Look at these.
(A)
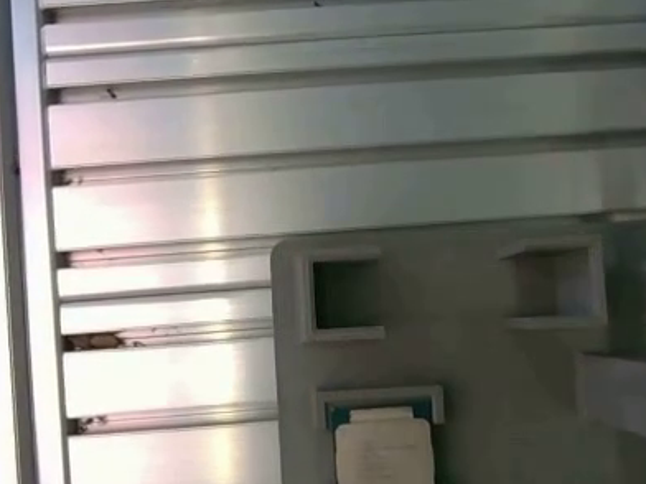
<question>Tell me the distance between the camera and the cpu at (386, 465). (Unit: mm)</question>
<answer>Around 283 millimeters</answer>
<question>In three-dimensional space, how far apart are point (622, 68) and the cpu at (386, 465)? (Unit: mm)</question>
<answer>Around 225 millimeters</answer>
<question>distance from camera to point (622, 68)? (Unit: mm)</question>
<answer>Around 326 millimeters</answer>
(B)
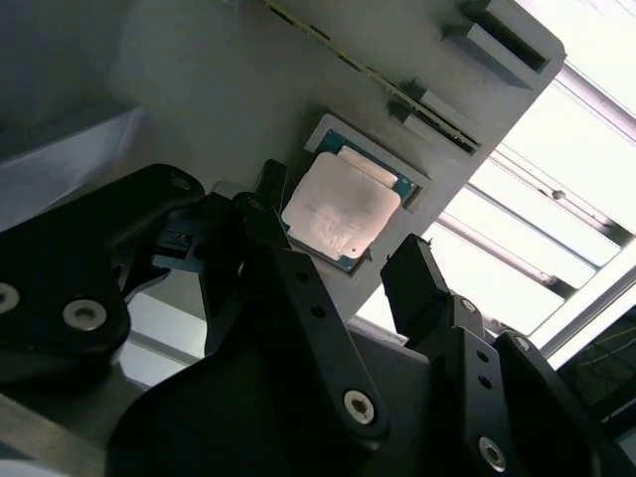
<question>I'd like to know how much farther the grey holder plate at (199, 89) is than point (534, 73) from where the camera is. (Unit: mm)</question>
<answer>Around 26 millimeters</answer>
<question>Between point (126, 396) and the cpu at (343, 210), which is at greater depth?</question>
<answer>The cpu at (343, 210)</answer>
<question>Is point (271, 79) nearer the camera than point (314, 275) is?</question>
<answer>No</answer>
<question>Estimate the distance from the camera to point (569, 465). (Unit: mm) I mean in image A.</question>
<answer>Around 301 millimeters</answer>
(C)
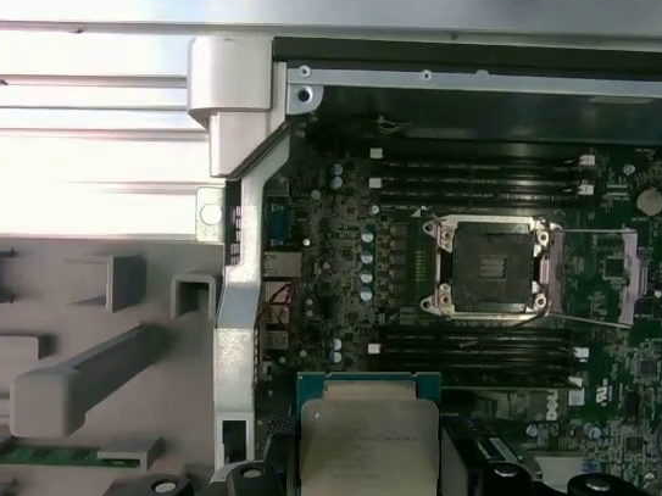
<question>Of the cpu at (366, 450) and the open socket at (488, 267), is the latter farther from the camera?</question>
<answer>Yes</answer>
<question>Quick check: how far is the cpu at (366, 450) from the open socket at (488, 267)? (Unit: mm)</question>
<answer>Around 234 millimeters</answer>
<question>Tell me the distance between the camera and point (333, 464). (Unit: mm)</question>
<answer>Around 145 millimeters</answer>
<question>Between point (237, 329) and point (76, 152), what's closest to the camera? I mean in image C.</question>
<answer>Point (237, 329)</answer>
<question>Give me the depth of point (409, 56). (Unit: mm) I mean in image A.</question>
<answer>Around 325 millimeters</answer>
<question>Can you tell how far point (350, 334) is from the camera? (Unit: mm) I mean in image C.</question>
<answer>Around 352 millimeters</answer>
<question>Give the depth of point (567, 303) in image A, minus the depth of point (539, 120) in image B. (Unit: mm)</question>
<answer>115 millimeters</answer>
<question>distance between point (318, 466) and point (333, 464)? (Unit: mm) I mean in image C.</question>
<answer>Around 4 millimeters</answer>
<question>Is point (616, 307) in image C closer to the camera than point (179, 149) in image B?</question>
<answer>No</answer>
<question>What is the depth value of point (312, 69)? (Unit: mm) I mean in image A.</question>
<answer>Around 323 millimeters</answer>
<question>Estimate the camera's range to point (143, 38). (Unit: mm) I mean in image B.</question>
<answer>Around 158 millimeters</answer>
